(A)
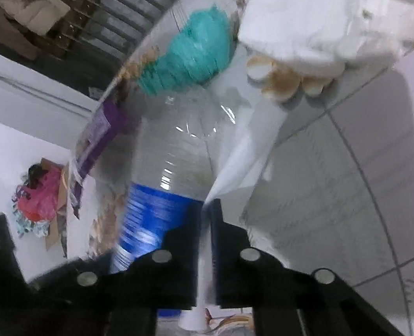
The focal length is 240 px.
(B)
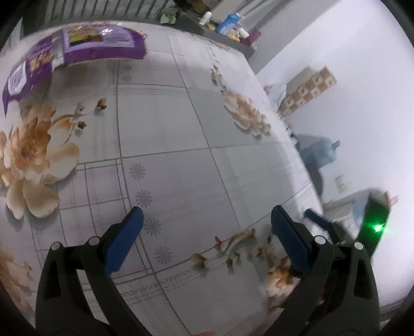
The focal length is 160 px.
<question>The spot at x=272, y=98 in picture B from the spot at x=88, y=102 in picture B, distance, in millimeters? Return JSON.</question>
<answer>{"value_mm": 1572}</answer>
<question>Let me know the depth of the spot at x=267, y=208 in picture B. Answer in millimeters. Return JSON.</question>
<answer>{"value_mm": 191}</answer>
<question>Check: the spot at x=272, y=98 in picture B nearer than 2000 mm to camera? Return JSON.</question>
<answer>{"value": true}</answer>
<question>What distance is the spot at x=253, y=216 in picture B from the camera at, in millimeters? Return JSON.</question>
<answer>{"value_mm": 173}</answer>
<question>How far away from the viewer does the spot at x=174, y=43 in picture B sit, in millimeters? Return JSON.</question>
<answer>{"value_mm": 249}</answer>
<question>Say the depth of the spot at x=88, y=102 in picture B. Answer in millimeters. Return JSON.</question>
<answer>{"value_mm": 123}</answer>
